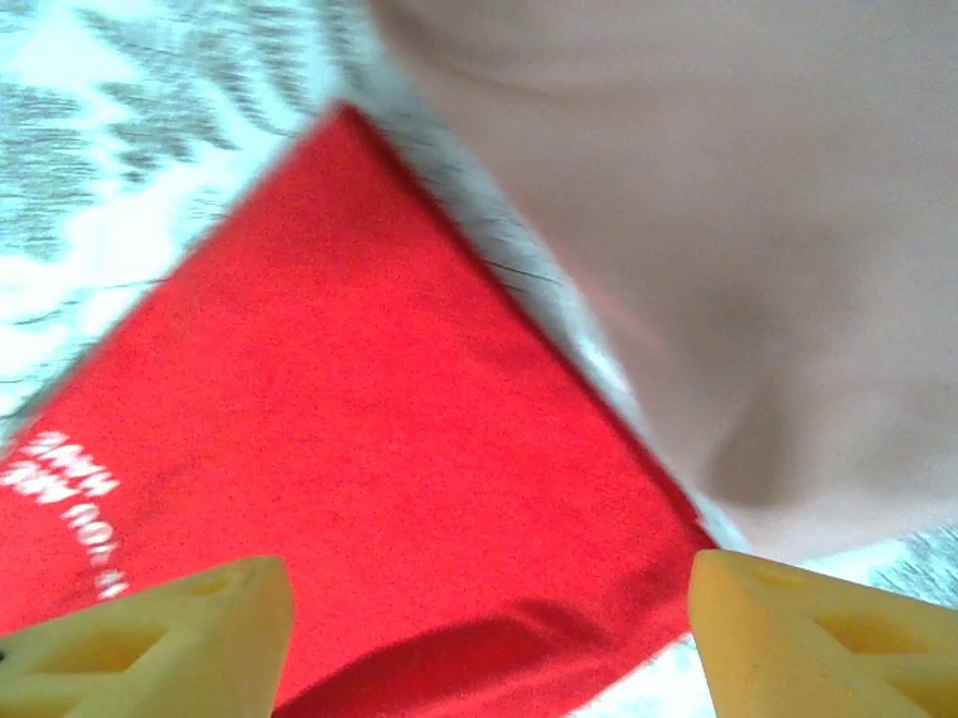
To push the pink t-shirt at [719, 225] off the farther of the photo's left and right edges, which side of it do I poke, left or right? right
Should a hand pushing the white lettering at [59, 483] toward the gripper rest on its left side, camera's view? yes
